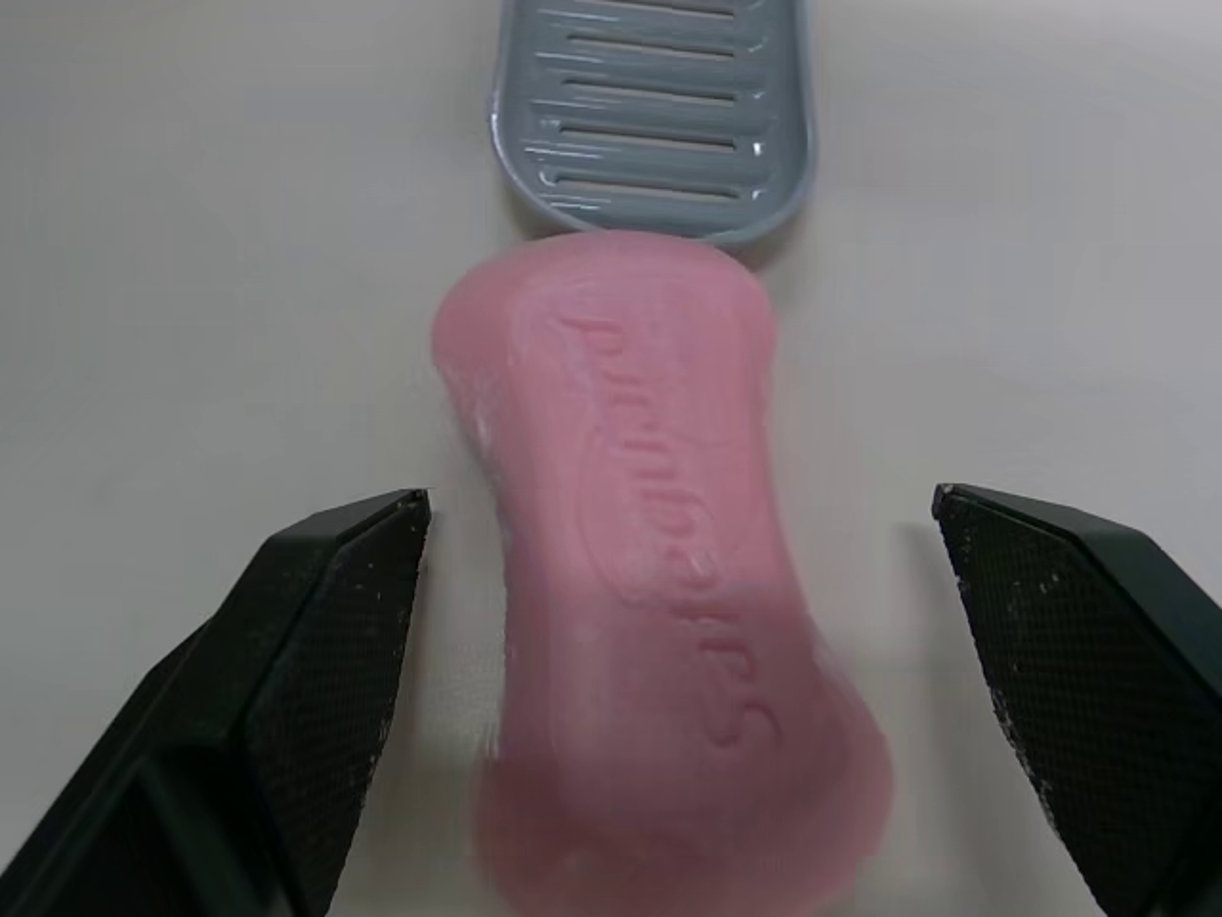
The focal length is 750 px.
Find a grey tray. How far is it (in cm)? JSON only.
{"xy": [659, 115], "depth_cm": 13.7}
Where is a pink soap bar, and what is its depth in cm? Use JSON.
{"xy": [690, 765], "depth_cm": 7.4}
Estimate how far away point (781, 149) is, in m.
0.135
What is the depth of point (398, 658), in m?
0.091
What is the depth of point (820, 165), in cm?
14.4
